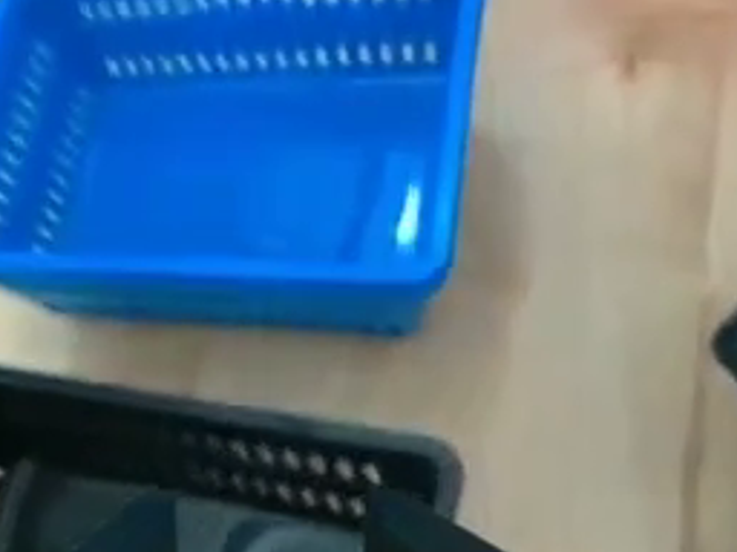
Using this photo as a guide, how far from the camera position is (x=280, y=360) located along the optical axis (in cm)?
29.0

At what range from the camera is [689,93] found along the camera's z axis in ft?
1.013

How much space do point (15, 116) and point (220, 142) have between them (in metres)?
0.070

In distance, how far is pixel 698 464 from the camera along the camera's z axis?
0.258 meters

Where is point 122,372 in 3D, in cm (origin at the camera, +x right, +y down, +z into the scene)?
(-8.1, 3.1, 29.7)

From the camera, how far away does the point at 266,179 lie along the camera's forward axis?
315 millimetres

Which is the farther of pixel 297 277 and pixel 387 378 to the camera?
pixel 387 378

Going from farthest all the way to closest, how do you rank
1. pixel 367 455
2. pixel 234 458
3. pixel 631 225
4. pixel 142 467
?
pixel 631 225 > pixel 142 467 > pixel 234 458 > pixel 367 455

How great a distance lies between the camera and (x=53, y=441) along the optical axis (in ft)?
0.859

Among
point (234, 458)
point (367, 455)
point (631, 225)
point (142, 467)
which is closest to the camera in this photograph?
point (367, 455)

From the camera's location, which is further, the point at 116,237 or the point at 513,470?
the point at 116,237

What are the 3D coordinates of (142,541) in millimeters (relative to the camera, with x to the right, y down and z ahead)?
(-21, 25, 84)

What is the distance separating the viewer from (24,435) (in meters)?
0.263

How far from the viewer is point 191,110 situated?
1.094ft

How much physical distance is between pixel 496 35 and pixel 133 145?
0.419 ft

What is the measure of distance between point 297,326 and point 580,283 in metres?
0.082

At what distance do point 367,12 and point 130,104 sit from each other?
93mm

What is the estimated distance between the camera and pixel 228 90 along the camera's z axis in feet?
1.094

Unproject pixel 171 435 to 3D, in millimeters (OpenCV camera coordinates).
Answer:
(-52, 42, 241)

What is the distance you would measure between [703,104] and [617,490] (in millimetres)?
121

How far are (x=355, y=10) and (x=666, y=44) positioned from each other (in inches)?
3.80

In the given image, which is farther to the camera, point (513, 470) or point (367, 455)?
point (513, 470)

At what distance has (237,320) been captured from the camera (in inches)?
11.29
